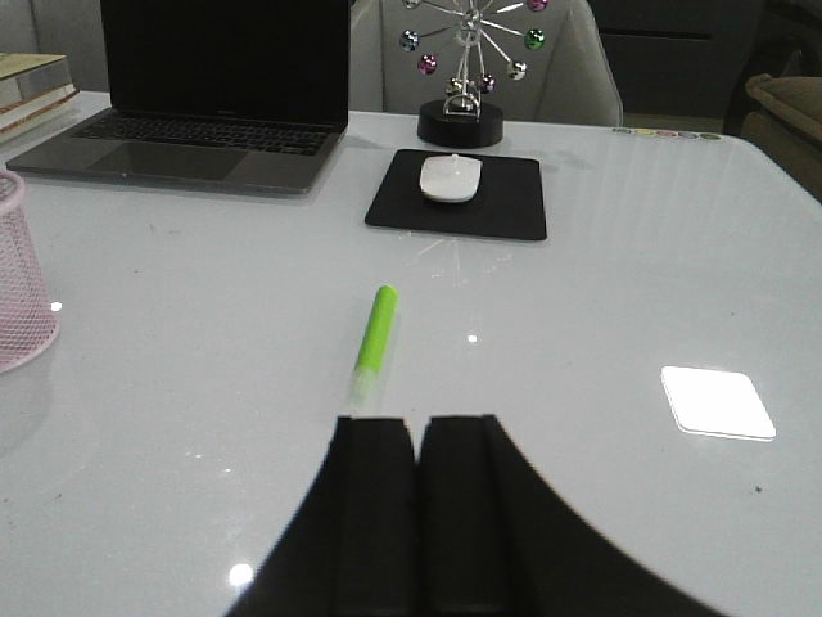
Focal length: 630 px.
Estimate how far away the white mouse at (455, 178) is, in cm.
61.9
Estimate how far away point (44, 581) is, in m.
0.27
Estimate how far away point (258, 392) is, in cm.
37.3
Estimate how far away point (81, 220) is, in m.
0.55
